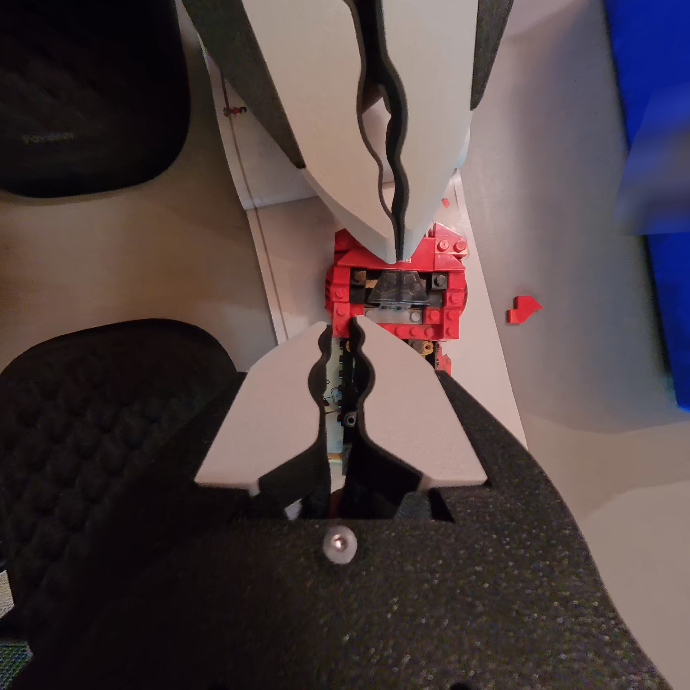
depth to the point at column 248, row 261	16.8 cm
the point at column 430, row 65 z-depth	8.6 cm
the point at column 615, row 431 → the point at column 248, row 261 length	24.2 cm
